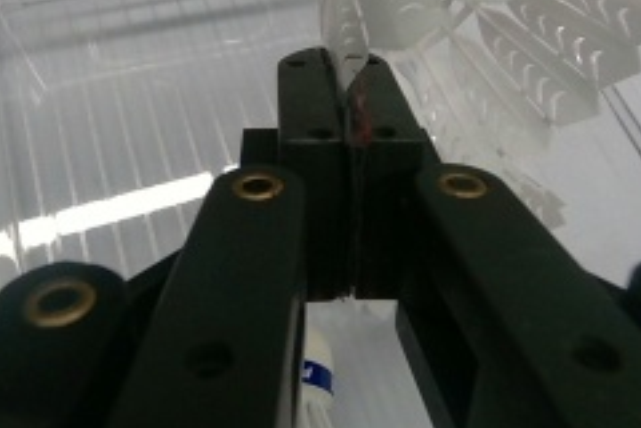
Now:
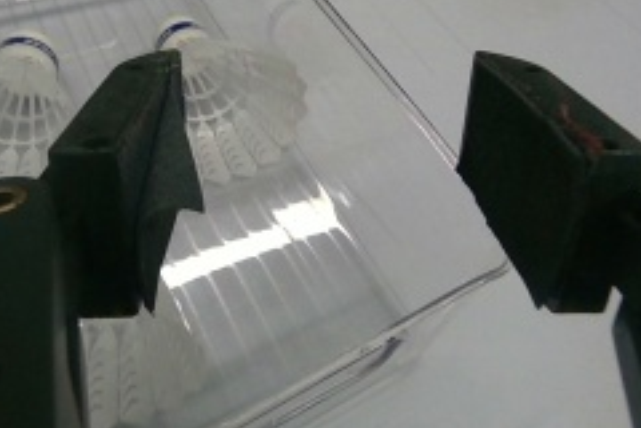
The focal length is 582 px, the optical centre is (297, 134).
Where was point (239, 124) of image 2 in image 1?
hidden
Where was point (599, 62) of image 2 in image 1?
out of view
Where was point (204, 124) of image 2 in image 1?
hidden
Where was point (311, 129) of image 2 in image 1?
hidden
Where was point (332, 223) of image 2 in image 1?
hidden
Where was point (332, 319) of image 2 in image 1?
out of view
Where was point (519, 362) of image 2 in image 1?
out of view
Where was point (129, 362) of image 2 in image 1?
out of view
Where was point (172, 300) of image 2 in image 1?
out of view
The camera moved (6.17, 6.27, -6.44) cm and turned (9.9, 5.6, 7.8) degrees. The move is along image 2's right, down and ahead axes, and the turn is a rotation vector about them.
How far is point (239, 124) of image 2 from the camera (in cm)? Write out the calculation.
Same point in image 1: hidden, so can't triangulate
Estimated depth ≈ 25.9 cm
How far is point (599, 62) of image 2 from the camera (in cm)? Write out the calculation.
Same point in image 1: out of view, so can't triangulate
Estimated depth ≈ 33.4 cm
